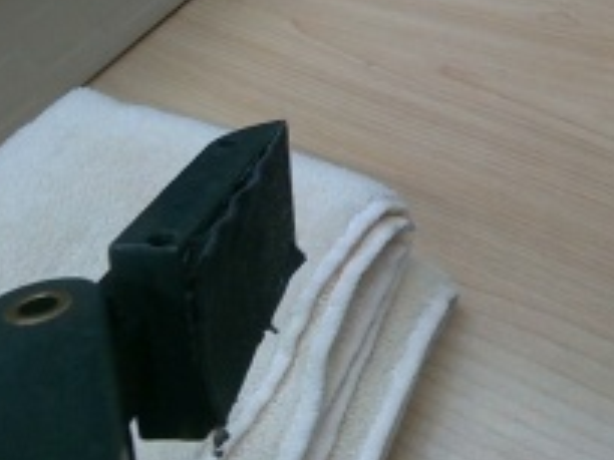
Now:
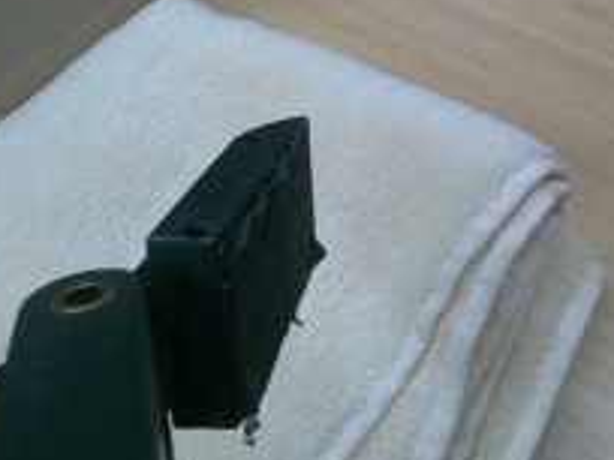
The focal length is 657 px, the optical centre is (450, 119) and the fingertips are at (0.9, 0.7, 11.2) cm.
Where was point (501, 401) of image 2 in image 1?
[358, 402]
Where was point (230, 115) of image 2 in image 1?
[127, 187]
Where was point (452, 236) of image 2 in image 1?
[310, 267]
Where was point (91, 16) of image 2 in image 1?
[10, 113]
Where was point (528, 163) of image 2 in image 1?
[369, 204]
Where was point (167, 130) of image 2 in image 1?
[71, 204]
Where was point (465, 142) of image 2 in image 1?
[319, 191]
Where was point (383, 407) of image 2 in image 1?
[255, 414]
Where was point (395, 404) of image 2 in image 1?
[266, 411]
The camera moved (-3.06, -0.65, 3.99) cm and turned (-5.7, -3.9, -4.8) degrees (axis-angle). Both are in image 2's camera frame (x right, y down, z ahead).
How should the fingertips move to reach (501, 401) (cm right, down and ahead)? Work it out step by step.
Match in image 1: (358, 402)
Lens distortion: small
With the camera's turn undone = (358, 402) rotated by (5.7, 3.9, 4.8) degrees = (386, 319)
Parallax in x = 386 - 501 = -115 px
Pixels from centre = 386 - 450 = -64 px
Depth = (focal length × move right - pixels from centre × move ahead) / parallax = (657 × (-3.06) - (-64) × 3.99) / (-115) = (-2010.42 - (-255.36)) / (-115) = -1755.06 / (-115) = 15.3 cm
Right of the camera = (x - centre x) × depth / focal length = (501 - 450) × 15.3 / 657 = 1.2 cm
Down from the camera = (y - centre y) × depth / focal length = (401 - 119) × 15.3 / 657 = 6.6 cm
From the fingertips = (right, down, depth) - fingertips = (1.2, 6.6, 15.3) - (0.9, 0.7, 11.2) = (0.3, 5.9, 4.1) cm
Between the fingers? no
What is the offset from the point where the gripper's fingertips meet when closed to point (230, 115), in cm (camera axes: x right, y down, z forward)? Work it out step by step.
Match in image 1: (127, 187)
Lens distortion: small
With the camera's turn undone = (127, 187) rotated by (5.7, 3.9, 4.8) degrees = (180, 96)
Parallax in x = 180 - 230 = -50 px
Pixels from centre = 180 - 450 = -270 px
Depth = (focal length × move right - pixels from centre × move ahead) / parallax = (657 × (-3.06) - (-270) × 3.99) / (-50) = (-2010.42 - (-1077.3)) / (-50) = -933.12 / (-50) = 18.7 cm
Right of the camera = (x - centre x) × depth / focal length = (230 - 450) × 18.7 / 657 = -6.3 cm
Down from the camera = (y - centre y) × depth / focal length = (115 - 119) × 18.7 / 657 = -0.1 cm
From the fingertips = (right, down, depth) - fingertips = (-6.3, -0.1, 18.7) - (0.9, 0.7, 11.2) = (-7.2, -0.8, 7.5) cm
Between the fingers? no
